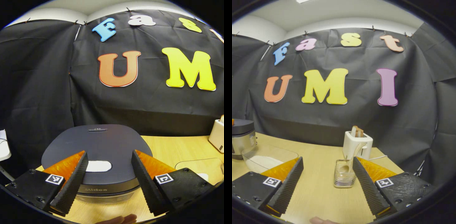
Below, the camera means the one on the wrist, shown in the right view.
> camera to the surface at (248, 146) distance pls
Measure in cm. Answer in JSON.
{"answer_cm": 28.9}
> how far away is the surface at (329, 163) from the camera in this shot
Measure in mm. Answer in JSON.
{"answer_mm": 451}
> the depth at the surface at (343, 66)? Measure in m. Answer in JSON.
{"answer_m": 0.742}
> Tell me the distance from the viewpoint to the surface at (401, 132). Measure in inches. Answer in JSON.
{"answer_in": 25.9}
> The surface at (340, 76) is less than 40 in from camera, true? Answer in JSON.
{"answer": true}
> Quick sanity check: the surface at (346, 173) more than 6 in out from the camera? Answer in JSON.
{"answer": true}
